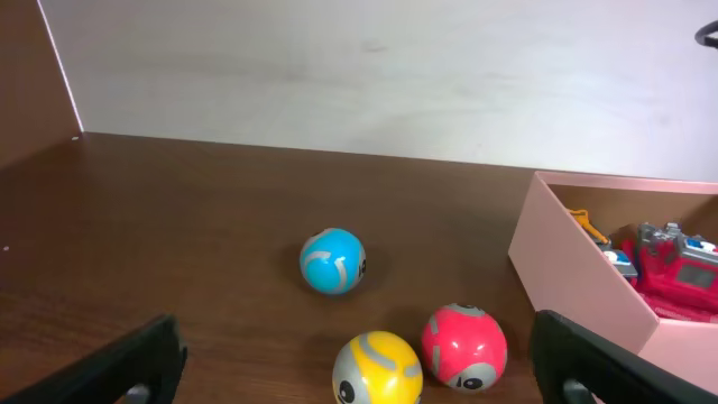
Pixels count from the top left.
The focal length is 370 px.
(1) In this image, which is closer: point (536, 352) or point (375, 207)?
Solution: point (536, 352)
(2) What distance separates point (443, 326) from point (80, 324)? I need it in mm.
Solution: 298 mm
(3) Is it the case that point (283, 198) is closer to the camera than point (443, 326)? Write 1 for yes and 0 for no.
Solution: 0
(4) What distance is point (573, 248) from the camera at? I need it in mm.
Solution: 284 mm
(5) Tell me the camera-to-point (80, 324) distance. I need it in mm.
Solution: 302 mm
